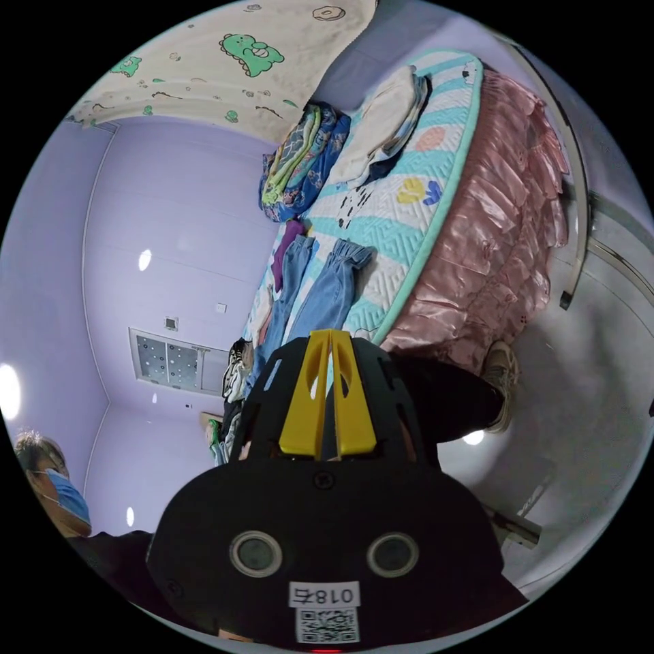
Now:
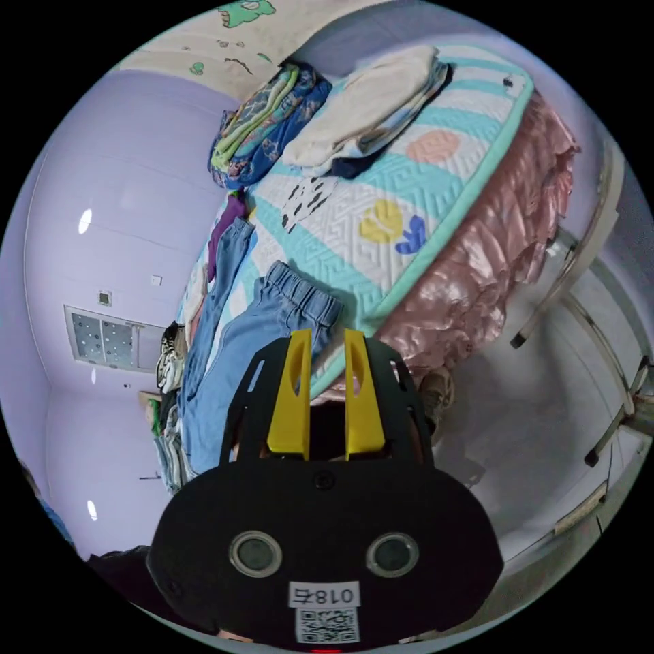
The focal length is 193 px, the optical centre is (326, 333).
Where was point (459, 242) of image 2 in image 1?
[467, 192]
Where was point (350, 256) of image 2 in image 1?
[395, 216]
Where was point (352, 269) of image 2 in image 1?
[398, 223]
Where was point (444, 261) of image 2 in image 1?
[461, 207]
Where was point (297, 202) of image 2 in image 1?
[348, 207]
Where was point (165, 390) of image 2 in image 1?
[230, 400]
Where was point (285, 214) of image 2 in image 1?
[340, 219]
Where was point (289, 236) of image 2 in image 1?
[347, 229]
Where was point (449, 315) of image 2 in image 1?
[485, 257]
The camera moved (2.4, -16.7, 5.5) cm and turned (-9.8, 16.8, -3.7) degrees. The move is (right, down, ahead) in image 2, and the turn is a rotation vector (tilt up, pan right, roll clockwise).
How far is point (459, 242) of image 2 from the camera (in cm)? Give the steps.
Same point in image 1: (467, 192)
Lens distortion: too large to triangulate
Depth by eye ≈ 21.1 cm
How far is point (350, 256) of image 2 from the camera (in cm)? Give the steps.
Same point in image 1: (395, 216)
Lens distortion: too large to triangulate
Depth by eye ≈ 24.9 cm
